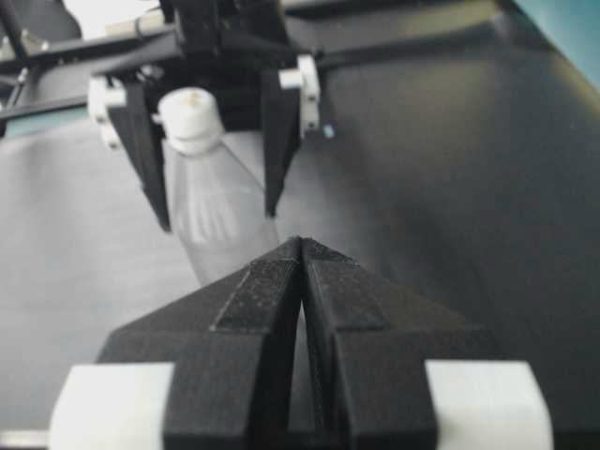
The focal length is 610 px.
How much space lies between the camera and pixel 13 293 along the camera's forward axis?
49.5 cm

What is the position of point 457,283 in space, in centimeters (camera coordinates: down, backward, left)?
(3.5, -43.4, -11.4)

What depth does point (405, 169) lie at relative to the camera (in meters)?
0.53

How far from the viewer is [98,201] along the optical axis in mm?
570

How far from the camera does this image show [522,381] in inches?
3.06

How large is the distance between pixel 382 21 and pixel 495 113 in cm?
23.2

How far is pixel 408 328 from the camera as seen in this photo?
0.293ft

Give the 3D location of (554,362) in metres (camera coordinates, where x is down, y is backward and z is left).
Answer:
(0.080, -0.381, -0.162)

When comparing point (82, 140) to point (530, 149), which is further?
point (82, 140)

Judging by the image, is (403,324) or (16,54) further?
(16,54)

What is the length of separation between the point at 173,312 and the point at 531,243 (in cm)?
40.2

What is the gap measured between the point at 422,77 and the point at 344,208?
0.21 metres

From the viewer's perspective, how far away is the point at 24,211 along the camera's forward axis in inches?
22.45

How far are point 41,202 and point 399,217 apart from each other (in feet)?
1.10

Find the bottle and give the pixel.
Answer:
(210, 206)

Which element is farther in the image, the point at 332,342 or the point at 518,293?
the point at 518,293

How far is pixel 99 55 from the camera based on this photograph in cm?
74.5

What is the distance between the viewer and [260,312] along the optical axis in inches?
3.99
